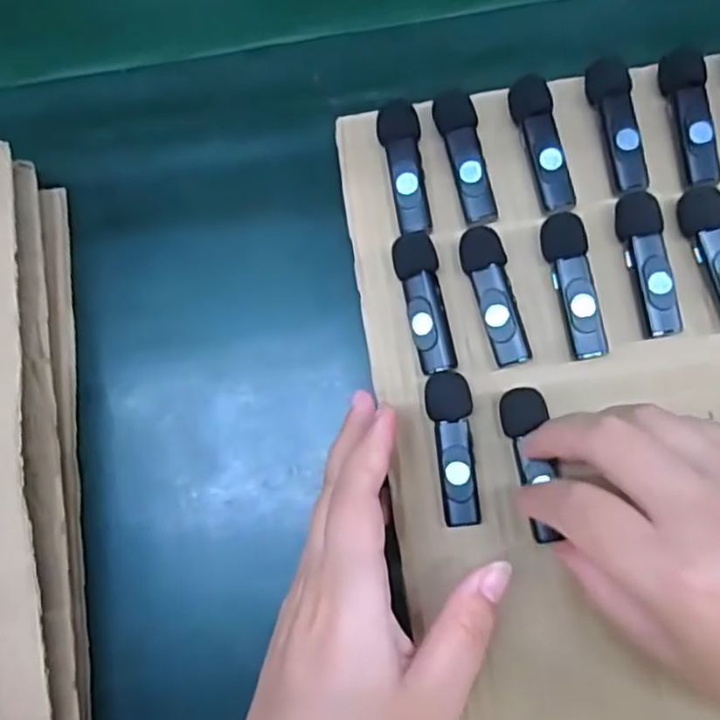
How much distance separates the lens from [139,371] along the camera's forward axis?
0.339 meters

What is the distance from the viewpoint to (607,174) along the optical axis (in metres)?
0.308

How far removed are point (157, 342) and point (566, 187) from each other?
0.214 metres

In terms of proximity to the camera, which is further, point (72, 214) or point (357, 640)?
point (72, 214)

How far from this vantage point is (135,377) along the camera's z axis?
0.339 m

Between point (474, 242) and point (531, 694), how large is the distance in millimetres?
197

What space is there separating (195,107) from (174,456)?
0.616 ft

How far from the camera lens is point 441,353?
291mm

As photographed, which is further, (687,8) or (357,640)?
(687,8)

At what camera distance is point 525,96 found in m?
0.309

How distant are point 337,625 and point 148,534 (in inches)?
5.49

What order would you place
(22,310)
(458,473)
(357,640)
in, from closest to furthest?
(357,640)
(458,473)
(22,310)

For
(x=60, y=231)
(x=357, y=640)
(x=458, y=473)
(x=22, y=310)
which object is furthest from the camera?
(x=60, y=231)

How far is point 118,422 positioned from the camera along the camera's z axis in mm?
335

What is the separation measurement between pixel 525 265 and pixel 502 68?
11.4 centimetres

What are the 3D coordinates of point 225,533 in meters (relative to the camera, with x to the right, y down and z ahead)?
(-0.065, 0.084, 0.322)

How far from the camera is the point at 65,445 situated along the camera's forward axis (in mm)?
322

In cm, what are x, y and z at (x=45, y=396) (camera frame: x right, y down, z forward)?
(-14.9, 1.7, 31.3)

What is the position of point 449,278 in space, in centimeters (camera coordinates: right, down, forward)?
(4.2, -3.8, 30.9)

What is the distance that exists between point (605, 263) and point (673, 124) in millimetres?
73

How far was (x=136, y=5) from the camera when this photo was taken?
3.761ft

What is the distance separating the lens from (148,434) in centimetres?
33.4

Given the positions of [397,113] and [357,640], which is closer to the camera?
[357,640]
